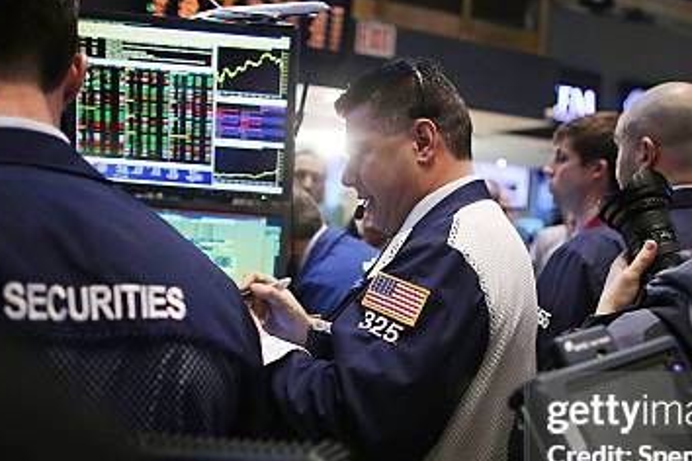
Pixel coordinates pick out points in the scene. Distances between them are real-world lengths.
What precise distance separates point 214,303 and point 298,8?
117 centimetres

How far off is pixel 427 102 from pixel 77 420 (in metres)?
1.79

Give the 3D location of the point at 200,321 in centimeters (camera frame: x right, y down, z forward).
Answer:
(-20, 12, 136)

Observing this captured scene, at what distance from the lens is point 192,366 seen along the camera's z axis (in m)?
1.35

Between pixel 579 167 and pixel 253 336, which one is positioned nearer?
pixel 253 336

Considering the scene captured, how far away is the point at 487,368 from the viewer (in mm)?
1992

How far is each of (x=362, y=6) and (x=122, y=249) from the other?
7.12 m

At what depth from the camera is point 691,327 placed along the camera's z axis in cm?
149

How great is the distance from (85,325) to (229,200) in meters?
0.96

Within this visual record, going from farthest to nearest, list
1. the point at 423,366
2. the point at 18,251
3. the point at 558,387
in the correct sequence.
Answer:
the point at 423,366 > the point at 18,251 > the point at 558,387

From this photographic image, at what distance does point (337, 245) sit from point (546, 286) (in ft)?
2.54

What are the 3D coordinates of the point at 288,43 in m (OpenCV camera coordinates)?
(-0.12, -0.41, 2.22)

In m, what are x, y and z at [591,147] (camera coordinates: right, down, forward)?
(0.86, -0.29, 3.46)

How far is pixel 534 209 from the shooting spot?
35.8 feet

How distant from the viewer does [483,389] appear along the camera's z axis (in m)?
1.99

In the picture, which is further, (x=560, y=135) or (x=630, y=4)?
(x=630, y=4)

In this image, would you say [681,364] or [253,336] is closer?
[681,364]

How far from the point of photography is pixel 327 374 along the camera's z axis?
186 cm

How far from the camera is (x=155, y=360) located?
1.31 m

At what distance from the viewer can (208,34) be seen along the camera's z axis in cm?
218

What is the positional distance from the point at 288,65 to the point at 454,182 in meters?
0.44

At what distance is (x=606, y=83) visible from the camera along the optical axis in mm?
9377

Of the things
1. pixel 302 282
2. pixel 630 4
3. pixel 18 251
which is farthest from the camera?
pixel 630 4
